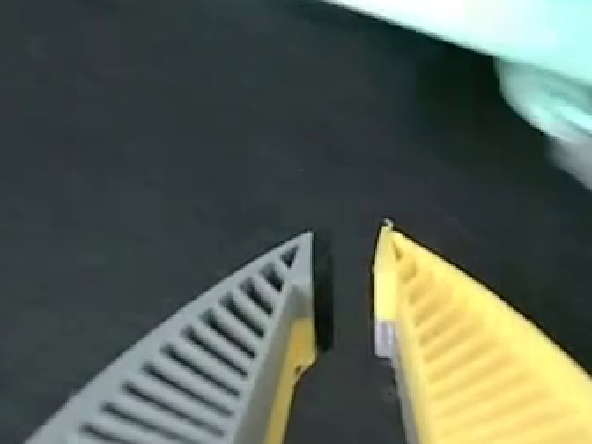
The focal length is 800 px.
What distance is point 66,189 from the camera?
0.563 ft

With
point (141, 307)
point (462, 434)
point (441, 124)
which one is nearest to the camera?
point (462, 434)

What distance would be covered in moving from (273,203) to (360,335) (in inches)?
1.27

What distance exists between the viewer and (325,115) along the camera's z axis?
0.509 ft

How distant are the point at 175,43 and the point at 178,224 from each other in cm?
3.7

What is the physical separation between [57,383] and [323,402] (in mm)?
59

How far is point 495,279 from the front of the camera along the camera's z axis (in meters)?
0.158

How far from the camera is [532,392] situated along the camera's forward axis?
92 mm

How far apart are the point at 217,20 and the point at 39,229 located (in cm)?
5.9

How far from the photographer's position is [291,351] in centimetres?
11.3

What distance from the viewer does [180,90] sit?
0.161m

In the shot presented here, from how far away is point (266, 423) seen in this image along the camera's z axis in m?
0.103

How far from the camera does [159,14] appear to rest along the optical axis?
157 millimetres

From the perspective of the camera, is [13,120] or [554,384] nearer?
[554,384]

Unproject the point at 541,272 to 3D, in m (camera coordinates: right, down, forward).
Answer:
(0.048, 0.010, 0.156)

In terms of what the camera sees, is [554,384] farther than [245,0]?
No

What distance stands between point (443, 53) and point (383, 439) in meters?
0.080

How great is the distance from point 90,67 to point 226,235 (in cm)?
4.3

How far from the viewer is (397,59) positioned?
5.89 inches

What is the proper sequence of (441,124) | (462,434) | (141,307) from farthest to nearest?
(141,307), (441,124), (462,434)

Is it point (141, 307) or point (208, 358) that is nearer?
point (208, 358)

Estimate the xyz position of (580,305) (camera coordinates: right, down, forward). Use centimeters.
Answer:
(5.6, 1.7, 15.6)

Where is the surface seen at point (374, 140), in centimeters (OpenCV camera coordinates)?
(1.5, -1.6, 15.4)
